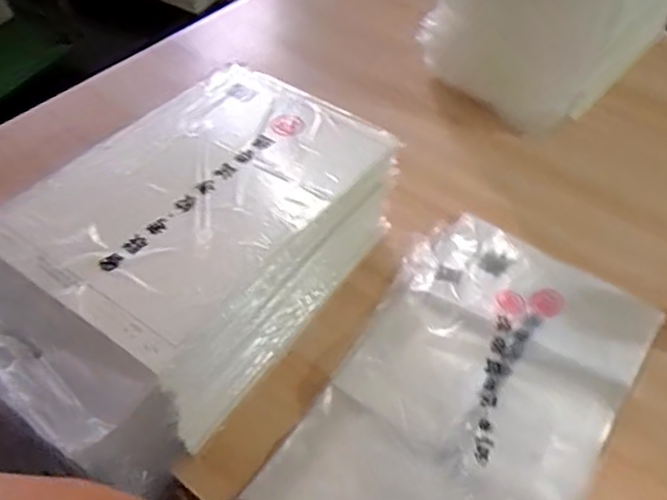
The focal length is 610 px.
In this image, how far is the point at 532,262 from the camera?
0.804m

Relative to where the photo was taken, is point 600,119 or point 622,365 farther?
point 600,119

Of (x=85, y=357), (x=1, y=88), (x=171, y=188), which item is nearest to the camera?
(x=85, y=357)

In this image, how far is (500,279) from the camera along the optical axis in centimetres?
78.7

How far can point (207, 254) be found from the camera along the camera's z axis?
0.607 meters

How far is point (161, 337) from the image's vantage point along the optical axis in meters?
0.549

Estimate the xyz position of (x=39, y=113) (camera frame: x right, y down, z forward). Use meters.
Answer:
(-0.465, -0.217, 1.006)

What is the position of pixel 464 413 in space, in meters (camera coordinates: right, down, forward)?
(0.142, 0.177, 0.651)

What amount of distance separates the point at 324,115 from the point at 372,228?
0.162 metres

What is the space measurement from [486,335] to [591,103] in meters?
0.546

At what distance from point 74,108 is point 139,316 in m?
0.570

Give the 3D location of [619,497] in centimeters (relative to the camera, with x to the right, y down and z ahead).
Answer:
(29.7, 25.6, 60.9)

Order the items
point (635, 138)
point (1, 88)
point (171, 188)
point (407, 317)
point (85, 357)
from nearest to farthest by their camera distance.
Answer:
point (85, 357) < point (171, 188) < point (407, 317) < point (635, 138) < point (1, 88)

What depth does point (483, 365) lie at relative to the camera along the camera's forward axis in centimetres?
70.7

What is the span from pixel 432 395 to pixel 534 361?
5.26 inches

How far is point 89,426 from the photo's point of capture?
1.667ft

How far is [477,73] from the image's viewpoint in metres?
0.997

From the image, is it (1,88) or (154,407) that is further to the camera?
(1,88)

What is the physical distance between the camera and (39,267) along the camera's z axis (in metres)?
0.606

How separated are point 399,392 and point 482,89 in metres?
0.568

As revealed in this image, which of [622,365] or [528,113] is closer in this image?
[622,365]

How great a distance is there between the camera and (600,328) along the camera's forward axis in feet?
2.402

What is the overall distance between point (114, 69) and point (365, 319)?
656 mm
